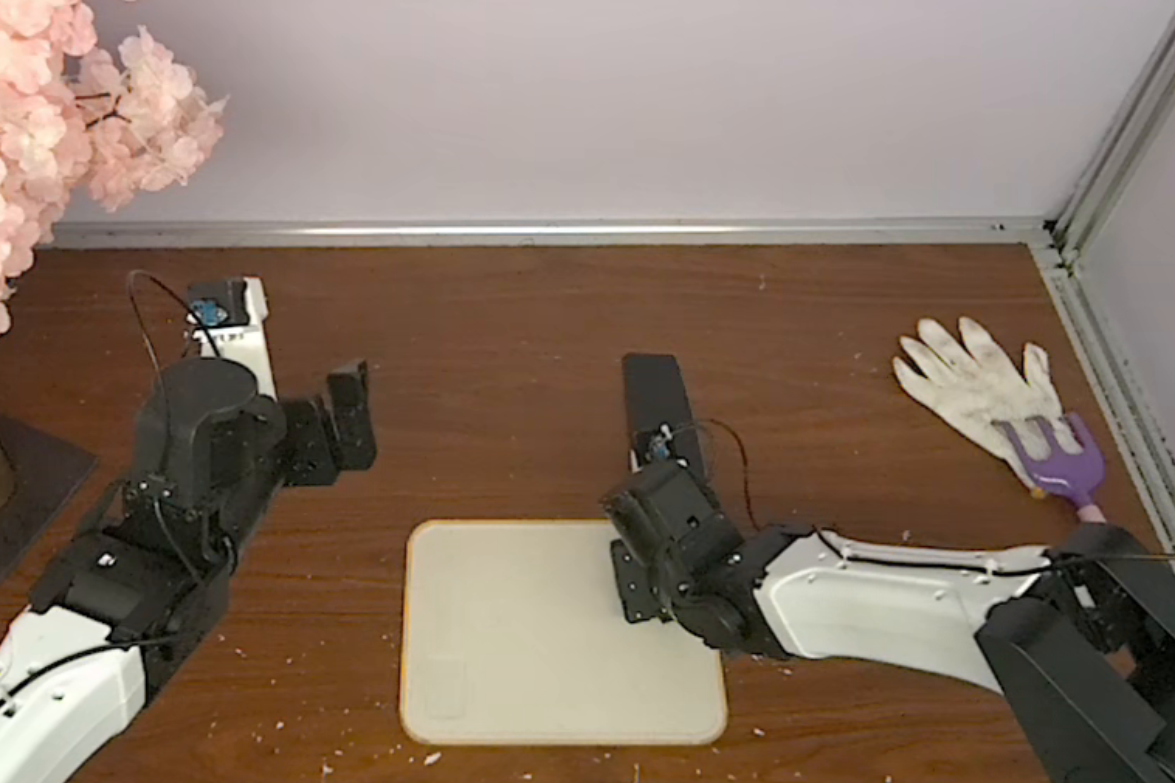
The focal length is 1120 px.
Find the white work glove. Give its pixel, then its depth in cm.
(958, 380), 110.3 cm
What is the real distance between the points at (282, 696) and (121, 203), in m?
0.417
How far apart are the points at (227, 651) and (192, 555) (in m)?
0.369
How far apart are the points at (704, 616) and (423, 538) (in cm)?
34.7
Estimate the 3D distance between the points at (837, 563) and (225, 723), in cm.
51.7
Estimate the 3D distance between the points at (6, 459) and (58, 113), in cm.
47.1
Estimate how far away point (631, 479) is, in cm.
78.2
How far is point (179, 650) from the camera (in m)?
0.576
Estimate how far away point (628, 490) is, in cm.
76.5
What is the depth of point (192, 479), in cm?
58.5
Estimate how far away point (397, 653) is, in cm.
92.8
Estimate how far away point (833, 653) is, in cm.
64.9
